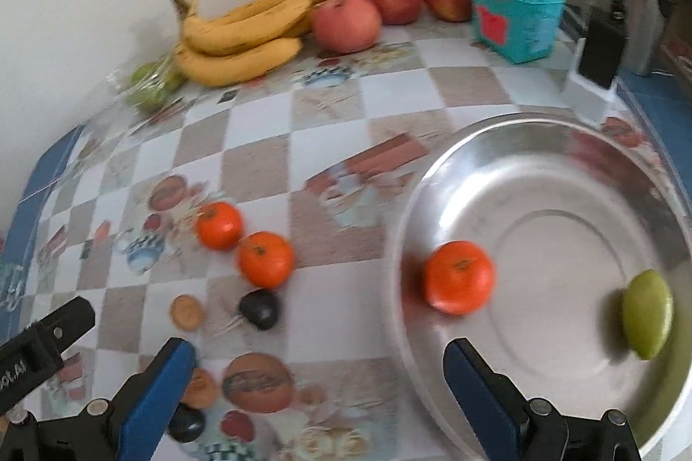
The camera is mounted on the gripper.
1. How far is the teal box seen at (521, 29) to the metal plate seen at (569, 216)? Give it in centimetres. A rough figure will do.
18 centimetres
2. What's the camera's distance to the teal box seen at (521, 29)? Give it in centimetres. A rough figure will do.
19 centimetres
